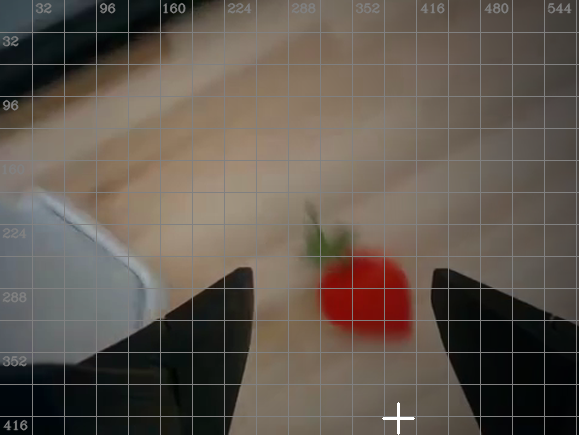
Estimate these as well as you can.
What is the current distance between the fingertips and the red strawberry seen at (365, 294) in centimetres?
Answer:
roughly 5.2 centimeters
